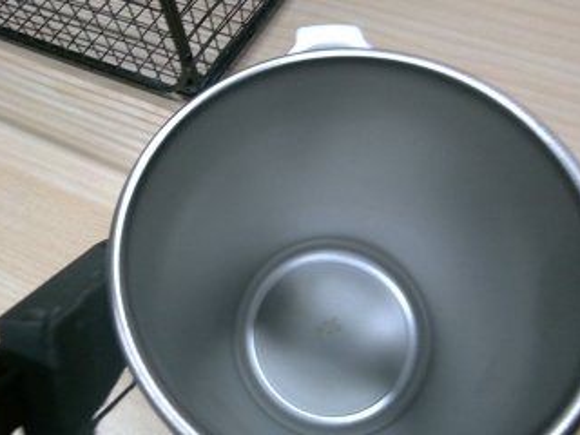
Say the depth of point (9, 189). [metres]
0.198 m

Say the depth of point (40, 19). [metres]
0.256 m

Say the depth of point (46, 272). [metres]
0.176 m

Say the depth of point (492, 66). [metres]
0.223 m

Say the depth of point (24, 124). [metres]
0.217 m

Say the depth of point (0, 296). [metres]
0.171 m

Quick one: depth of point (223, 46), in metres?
0.235 m

